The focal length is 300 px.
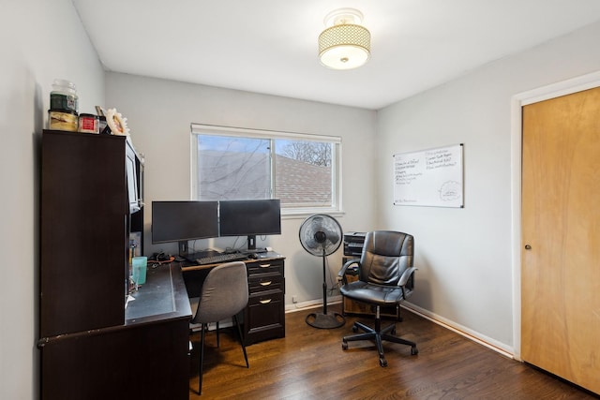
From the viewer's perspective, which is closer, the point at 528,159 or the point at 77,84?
the point at 77,84

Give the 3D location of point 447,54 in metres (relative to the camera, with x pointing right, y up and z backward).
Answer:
(1.20, 1.18, -2.46)

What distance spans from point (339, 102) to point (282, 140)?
0.87 metres

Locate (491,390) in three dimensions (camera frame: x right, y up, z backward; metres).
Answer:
(1.31, -1.31, -2.08)

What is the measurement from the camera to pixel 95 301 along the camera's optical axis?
4.20 feet

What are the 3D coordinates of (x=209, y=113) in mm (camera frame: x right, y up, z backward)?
(-928, 884, -3109)

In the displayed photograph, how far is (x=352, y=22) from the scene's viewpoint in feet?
6.27

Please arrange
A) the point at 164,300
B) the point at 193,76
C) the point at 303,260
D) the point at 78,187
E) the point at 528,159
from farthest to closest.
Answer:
1. the point at 303,260
2. the point at 193,76
3. the point at 528,159
4. the point at 164,300
5. the point at 78,187

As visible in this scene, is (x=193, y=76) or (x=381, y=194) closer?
(x=193, y=76)

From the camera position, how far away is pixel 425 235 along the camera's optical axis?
11.1 feet

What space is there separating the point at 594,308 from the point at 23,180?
320 centimetres

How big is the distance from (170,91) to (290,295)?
2.52 m

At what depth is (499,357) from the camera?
2.50 metres

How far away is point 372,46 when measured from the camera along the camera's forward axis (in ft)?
7.56

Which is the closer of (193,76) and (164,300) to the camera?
(164,300)

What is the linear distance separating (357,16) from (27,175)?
1.88 meters

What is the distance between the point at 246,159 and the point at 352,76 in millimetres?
1391

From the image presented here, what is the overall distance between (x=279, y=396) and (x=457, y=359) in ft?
4.89

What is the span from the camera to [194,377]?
2.23 m

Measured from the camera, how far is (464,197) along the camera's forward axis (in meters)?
2.91

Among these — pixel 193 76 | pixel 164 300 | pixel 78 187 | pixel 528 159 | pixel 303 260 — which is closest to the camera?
pixel 78 187

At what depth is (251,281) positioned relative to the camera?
2.75 metres

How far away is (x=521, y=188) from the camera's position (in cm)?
241
